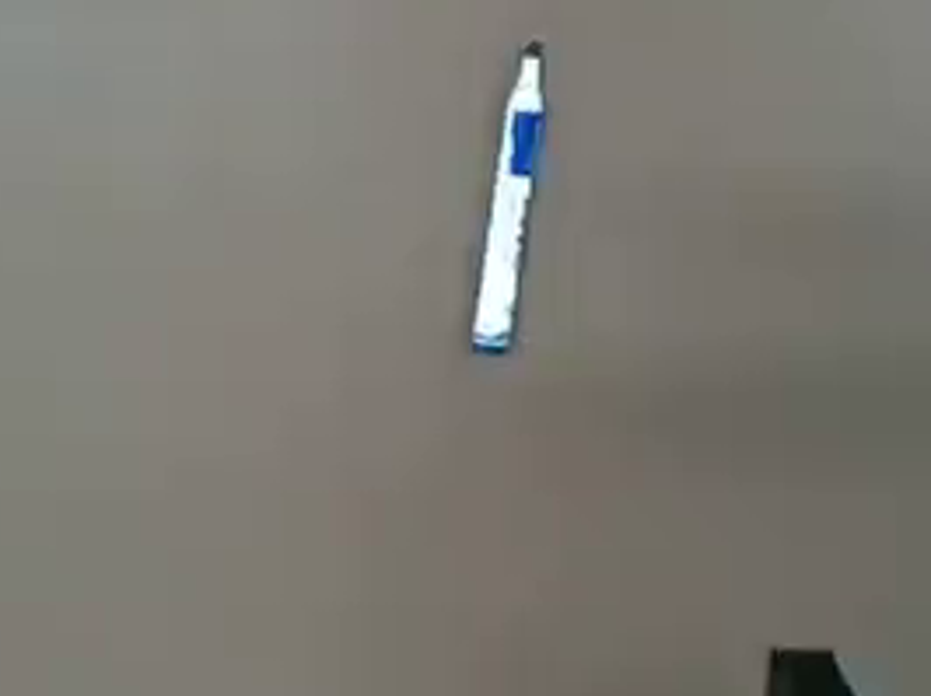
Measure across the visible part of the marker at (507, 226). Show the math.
Actual span: about 13.7 cm
Edges: (489, 353), (534, 45)
Apparent span = sqrt((534 - 489)^2 + (353 - 45)^2) = 311 px
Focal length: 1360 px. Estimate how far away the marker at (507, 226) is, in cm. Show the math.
Depth = focal length * actual span / apparent span = 1360 * 13.7 / 311 = 59.9 cm
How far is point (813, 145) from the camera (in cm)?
60.1
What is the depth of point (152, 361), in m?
0.611
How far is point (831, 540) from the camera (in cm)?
62.1
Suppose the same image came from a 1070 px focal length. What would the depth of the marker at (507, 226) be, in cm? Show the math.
Depth = focal length * actual span / apparent span = 1070 * 13.7 / 311 = 47.1 cm
